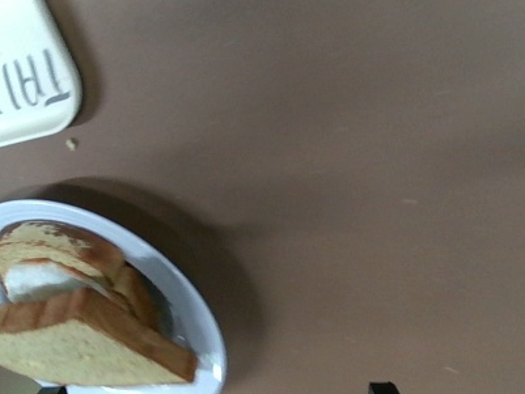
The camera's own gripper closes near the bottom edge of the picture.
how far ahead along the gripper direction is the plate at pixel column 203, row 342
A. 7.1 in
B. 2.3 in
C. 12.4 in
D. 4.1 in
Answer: A
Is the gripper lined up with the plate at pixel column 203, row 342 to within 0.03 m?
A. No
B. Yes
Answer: A
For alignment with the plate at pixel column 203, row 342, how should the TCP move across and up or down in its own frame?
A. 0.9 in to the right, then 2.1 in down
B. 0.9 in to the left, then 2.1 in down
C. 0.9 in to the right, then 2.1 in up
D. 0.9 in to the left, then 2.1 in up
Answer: B
